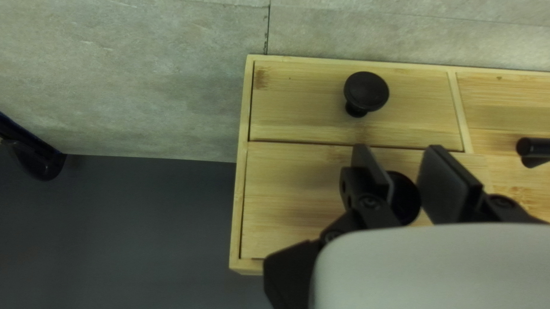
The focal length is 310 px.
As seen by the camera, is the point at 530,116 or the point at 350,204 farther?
the point at 530,116

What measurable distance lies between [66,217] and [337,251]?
0.520m

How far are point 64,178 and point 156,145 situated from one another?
181 millimetres

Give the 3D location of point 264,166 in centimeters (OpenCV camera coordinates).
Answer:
(-0.7, 0.7, 19.3)

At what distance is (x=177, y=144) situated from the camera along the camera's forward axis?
42.9 centimetres

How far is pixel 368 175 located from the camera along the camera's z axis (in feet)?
0.428

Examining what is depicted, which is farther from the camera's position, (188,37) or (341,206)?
(188,37)

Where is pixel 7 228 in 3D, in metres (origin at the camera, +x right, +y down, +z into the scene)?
(-0.402, 0.110, 0.459)

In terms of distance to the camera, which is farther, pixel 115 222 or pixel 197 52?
pixel 115 222

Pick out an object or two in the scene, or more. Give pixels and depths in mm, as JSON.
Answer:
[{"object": "small drawer", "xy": [292, 202], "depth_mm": 183}]

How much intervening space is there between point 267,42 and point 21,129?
0.358 metres

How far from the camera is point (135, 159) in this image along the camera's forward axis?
495 mm

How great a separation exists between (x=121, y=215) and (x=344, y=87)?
1.349 feet

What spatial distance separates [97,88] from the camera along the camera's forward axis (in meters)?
0.304

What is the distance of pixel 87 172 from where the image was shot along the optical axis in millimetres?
488

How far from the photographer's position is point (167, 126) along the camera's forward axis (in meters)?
0.378

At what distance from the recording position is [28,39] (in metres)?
0.243

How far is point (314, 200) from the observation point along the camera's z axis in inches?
7.29
